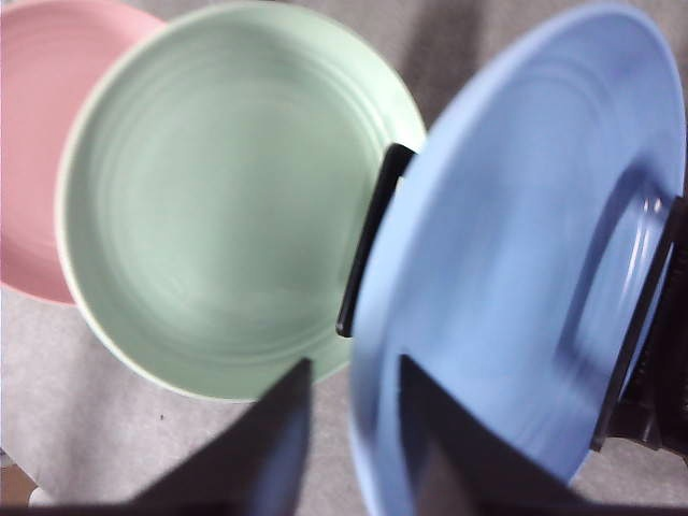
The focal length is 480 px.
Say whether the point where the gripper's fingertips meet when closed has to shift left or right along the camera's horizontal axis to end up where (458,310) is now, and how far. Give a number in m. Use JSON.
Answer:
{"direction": "right", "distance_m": 0.033}

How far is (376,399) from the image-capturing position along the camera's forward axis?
0.357 ft

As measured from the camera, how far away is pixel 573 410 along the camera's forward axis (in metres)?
0.200

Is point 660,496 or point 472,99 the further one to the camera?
point 660,496

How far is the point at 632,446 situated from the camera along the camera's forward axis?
0.247m

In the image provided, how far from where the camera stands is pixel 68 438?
495mm

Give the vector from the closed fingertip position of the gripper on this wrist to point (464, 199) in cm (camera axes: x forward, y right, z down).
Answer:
(1.8, 3.2, -4.6)

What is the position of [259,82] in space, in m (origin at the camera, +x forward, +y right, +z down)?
(0.240, -0.046, -0.086)

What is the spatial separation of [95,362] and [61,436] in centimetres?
9.6

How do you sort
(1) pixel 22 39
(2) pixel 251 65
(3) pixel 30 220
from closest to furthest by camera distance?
(2) pixel 251 65
(1) pixel 22 39
(3) pixel 30 220

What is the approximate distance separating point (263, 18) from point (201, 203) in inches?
3.56

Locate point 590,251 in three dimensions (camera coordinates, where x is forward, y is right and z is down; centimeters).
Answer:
(19.4, 9.5, -0.2)

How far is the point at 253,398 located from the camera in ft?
0.841

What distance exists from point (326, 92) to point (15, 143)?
0.202 m

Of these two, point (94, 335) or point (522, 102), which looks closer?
point (522, 102)

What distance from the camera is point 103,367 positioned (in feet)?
1.553

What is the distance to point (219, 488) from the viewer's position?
7.0 cm

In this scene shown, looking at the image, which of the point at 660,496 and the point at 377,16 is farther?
the point at 377,16

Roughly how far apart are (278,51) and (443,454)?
21.2 cm

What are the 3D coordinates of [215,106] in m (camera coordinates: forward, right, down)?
(0.230, -0.065, -0.071)

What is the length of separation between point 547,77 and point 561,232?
0.213ft

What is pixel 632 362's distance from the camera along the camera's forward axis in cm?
22.4

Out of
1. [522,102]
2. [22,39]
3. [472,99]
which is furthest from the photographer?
[22,39]

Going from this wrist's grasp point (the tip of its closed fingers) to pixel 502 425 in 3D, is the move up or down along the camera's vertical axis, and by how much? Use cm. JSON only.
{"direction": "down", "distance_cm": 3.1}

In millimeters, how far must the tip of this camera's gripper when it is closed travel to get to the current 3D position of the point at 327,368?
162

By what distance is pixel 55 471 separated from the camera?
504mm

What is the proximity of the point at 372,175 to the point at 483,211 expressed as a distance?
0.147 meters
